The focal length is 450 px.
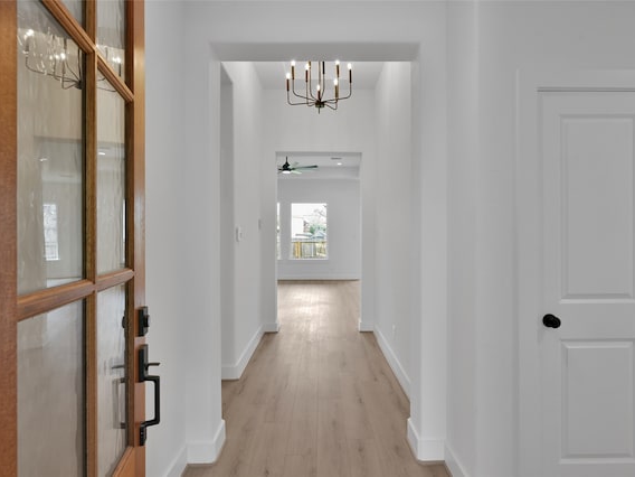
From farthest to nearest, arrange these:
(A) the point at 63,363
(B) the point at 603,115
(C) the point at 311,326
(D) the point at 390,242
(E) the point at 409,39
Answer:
(C) the point at 311,326
(D) the point at 390,242
(E) the point at 409,39
(B) the point at 603,115
(A) the point at 63,363

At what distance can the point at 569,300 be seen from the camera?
2.16 metres

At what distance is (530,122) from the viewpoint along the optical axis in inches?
81.8

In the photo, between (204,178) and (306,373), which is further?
(306,373)

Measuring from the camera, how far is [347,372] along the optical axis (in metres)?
4.31

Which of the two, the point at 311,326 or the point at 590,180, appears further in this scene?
the point at 311,326

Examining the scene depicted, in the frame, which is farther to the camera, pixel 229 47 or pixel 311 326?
pixel 311 326

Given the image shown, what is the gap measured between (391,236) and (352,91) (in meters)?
2.35

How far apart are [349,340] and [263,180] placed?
2.38 m

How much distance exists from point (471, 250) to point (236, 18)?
1.83 meters

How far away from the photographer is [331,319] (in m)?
6.92

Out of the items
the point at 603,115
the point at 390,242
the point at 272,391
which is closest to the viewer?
the point at 603,115

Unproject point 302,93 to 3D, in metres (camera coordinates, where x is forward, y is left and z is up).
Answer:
(5.83, 0.19, 1.86)

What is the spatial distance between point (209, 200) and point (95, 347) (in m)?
1.76

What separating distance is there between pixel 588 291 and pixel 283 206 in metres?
10.4

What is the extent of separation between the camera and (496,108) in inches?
81.1

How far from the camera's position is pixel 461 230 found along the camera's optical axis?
7.65 feet

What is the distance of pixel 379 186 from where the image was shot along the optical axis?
17.8ft

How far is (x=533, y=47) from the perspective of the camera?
2.09m

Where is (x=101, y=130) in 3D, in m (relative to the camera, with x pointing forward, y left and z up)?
(1.00, 0.47, 0.24)

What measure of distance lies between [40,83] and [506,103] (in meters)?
1.89

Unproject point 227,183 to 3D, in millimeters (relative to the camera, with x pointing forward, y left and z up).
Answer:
(4056, 801, 493)

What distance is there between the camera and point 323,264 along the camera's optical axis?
40.8 ft
